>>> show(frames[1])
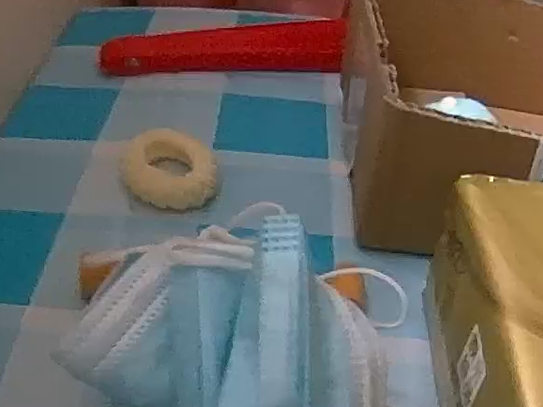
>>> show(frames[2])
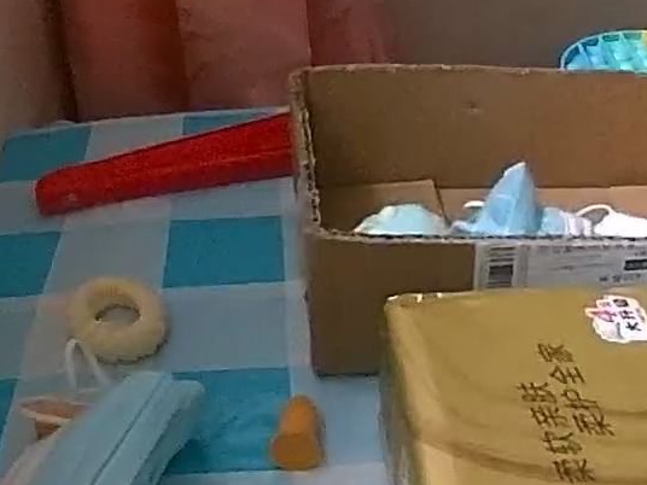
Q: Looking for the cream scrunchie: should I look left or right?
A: left
